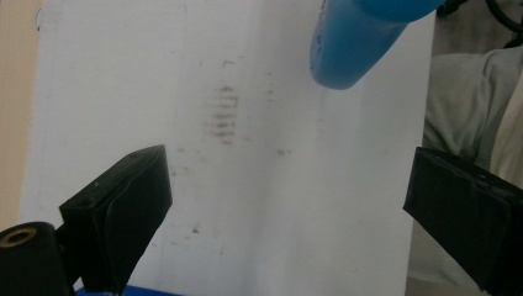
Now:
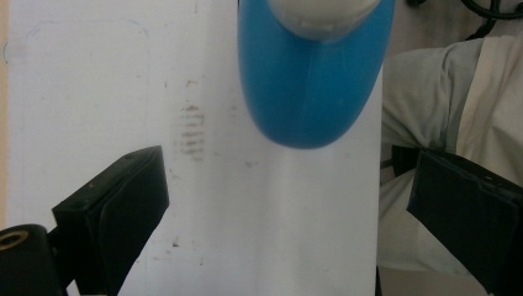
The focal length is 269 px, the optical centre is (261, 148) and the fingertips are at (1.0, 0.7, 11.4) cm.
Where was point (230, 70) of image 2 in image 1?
[269, 53]
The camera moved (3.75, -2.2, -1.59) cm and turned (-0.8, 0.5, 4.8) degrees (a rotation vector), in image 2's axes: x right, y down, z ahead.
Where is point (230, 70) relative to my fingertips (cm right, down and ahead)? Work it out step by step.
Match in image 1: (269, 53)
Lens distortion: small
Without the rotation = (269, 53) rotated by (0.8, -0.5, -4.8) degrees = (259, 49)
Disparity in x = 259 - 230 = 29 px
Pixels from centre = 259 - 261 = -2 px
Depth = (focal length * move right - pixels from centre * move ahead) / disparity = (269 * 3.75 - (-2) * (-1.59)) / 29 = (1008.75 - 3.18) / 29 = 1005.57 / 29 = 34.7 cm
Right of the camera = (x - centre x) * depth / focal length = (230 - 261) * 34.7 / 269 = -4.0 cm
Down from the camera = (y - centre y) * depth / focal length = (70 - 148) * 34.7 / 269 = -10.1 cm
Offset = (right, down, depth) - fingertips = (-4.0, -10.1, 34.7) - (1.0, 0.7, 11.4) = (-5.0, -10.8, 23.3) cm
Between the fingers? no
